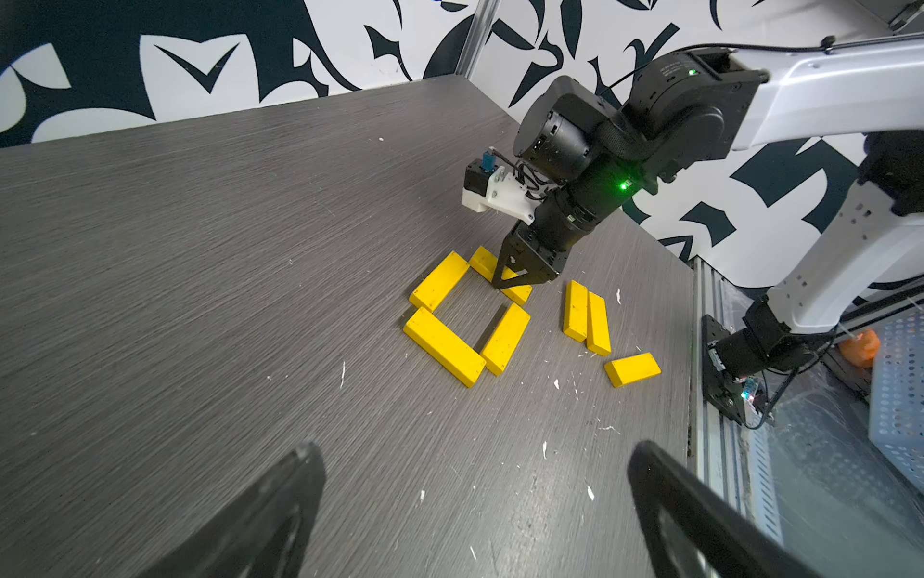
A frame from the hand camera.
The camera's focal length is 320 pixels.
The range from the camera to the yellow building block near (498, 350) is 35.6 centimetres.
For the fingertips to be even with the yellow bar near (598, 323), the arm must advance 31.9 centimetres.
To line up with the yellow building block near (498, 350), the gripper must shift right.
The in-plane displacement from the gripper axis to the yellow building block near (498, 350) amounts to 3.3 centimetres right and 13.8 centimetres down.
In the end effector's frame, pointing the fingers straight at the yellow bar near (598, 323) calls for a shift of 18.3 centimetres right and 17.1 centimetres down.
